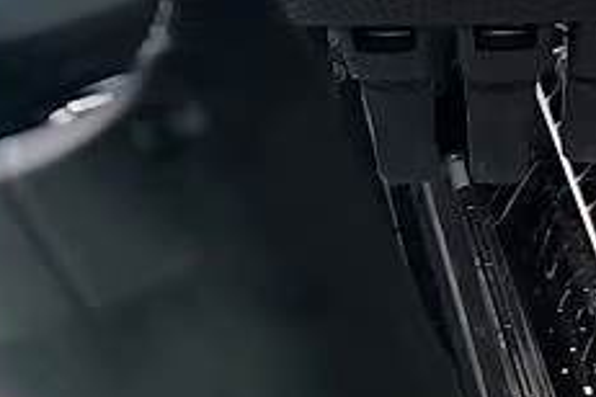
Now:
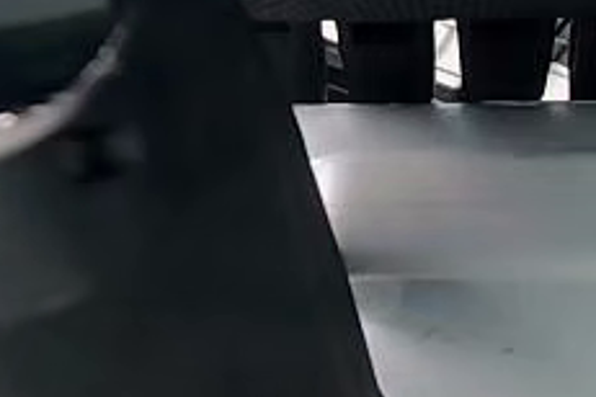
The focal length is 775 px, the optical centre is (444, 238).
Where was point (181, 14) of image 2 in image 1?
on the gripper
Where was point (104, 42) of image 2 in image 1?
on the gripper
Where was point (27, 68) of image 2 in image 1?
on the gripper
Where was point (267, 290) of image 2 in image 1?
on the gripper
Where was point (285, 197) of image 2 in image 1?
on the gripper
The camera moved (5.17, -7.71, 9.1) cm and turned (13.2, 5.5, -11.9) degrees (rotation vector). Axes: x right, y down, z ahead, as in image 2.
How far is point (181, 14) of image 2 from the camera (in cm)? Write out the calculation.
Match in image 1: it moves with the camera, so can't triangulate
Depth by eye ≈ 4.7 cm
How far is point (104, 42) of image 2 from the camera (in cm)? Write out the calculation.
Match in image 1: it moves with the camera, so can't triangulate
Depth by eye ≈ 4.6 cm
